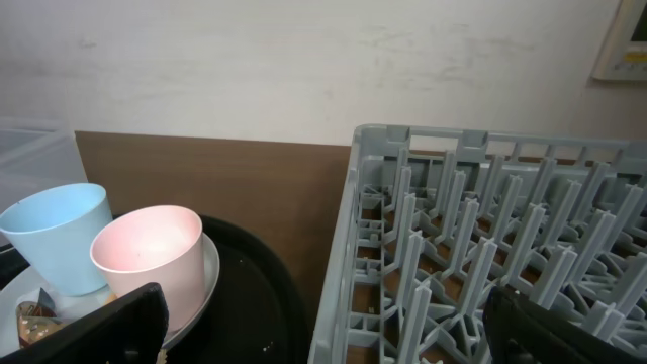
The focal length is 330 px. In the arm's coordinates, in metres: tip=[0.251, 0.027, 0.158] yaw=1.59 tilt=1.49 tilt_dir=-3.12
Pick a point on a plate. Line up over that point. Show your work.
Plate: pixel (75, 307)
Going straight down, the gripper lands: below the image
Error right in the image ≈ -0.222 m
Error up in the image ≈ 0.132 m
Image right, in the arm's axes = (cos(yaw), sin(yaw)) = (cos(1.59), sin(1.59)) = (-0.019, 1.000)
Image up, in the arm's axes = (-sin(yaw), cos(yaw)) = (-1.000, -0.019)
Move = error right × image right + error up × image up = -0.222 × (-0.019, 1.000) + 0.132 × (-1.000, -0.019) = (-0.128, -0.225) m
Goal = tip + move = (0.251, 0.027) + (-0.128, -0.225) = (0.123, -0.198) m
Length of the move = √((-0.128)² + (-0.225)²) = 0.259 m
Lined up before moving (within 0.02 m)? 0.259 ≥ 0.02, so no
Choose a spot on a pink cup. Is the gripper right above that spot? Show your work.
Pink cup: pixel (147, 247)
Going straight down, the gripper lands: below the image
Error right in the image ≈ -0.147 m
Error up in the image ≈ 0.147 m
Image right, in the arm's axes = (cos(yaw), sin(yaw)) = (cos(1.59), sin(1.59)) = (-0.019, 1.000)
Image up, in the arm's axes = (-sin(yaw), cos(yaw)) = (-1.000, -0.019)
Move = error right × image right + error up × image up = -0.147 × (-0.019, 1.000) + 0.147 × (-1.000, -0.019) = (-0.144, -0.150) m
Goal = tip + move = (0.251, 0.027) + (-0.144, -0.150) = (0.107, -0.123) m
Length of the move = √((-0.144)² + (-0.150)²) = 0.208 m
Lined up (within 0.02 m)? 0.208 ≥ 0.02, so no
